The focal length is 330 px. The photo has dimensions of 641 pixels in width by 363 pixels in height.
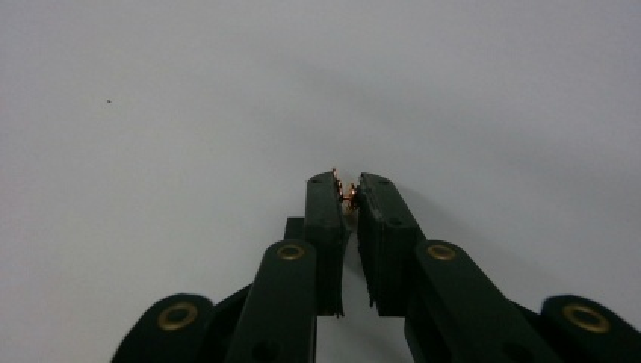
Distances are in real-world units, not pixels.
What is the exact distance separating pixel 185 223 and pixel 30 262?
0.176ft

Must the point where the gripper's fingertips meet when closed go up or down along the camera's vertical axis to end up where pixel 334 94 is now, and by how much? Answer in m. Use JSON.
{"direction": "up", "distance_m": 0.040}

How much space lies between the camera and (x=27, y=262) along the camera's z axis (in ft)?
0.365

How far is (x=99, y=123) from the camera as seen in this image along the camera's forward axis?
12.9 cm

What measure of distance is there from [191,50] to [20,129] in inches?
2.90

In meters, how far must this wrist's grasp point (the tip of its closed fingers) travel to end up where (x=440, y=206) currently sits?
0.033

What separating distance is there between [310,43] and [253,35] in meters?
0.025

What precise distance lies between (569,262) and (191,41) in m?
0.165

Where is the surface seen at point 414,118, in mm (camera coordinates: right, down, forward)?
(36, -24, 124)

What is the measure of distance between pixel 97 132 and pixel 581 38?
198 mm

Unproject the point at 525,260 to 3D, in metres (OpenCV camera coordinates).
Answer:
(0.067, 0.026, 0.106)

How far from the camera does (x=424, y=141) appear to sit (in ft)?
0.396

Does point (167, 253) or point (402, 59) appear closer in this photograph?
point (167, 253)

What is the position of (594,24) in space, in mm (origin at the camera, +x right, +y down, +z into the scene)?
(114, -65, 135)

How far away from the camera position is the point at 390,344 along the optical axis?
10.0 centimetres

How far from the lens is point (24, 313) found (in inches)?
4.17

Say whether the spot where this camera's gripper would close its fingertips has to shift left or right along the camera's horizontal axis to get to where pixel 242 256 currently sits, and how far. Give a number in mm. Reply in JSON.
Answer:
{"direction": "left", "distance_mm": 35}

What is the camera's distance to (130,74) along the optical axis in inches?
5.37

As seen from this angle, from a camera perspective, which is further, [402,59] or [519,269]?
[402,59]

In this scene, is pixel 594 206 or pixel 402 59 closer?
pixel 594 206

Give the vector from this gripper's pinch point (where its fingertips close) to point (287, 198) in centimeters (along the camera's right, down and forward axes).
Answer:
(-2.0, 0.0, 0.3)

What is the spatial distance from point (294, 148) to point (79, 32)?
115mm

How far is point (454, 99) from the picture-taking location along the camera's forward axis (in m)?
0.126

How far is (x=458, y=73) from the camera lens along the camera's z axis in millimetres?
130

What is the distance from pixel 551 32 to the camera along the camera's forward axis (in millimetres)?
135
